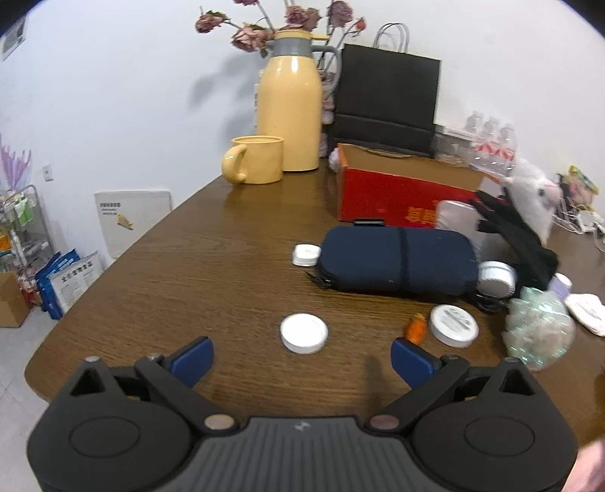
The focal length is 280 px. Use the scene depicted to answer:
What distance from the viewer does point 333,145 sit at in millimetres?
662

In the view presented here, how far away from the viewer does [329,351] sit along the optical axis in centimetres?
18.2

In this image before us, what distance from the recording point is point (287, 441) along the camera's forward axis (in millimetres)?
53

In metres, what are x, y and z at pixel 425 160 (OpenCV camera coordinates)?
(0.244, -0.224, 0.489)

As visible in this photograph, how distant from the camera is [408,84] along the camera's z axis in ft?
1.772

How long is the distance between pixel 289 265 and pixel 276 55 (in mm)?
462

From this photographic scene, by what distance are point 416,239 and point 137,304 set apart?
0.243m

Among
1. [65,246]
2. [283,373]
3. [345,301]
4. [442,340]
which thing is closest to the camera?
[283,373]

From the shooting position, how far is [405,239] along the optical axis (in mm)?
228

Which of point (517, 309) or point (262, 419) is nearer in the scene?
point (262, 419)

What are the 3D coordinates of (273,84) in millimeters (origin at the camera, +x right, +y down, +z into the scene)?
(-57, -364, 452)

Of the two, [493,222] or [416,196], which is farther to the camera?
[416,196]

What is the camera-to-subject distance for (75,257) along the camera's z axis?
1.089 m

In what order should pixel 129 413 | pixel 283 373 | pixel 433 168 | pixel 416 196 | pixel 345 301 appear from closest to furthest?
pixel 129 413, pixel 283 373, pixel 345 301, pixel 416 196, pixel 433 168

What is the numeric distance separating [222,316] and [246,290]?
3.5cm

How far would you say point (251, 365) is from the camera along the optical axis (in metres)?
0.168

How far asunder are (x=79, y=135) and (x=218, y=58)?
27.66 inches

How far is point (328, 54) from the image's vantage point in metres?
0.513

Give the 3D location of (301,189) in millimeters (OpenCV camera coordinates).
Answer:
(-2, -139, 455)

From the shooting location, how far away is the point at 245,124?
0.753 metres

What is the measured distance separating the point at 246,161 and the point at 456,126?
25.38 inches

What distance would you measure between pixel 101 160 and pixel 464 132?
125.1 centimetres

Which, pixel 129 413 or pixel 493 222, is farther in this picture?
pixel 493 222
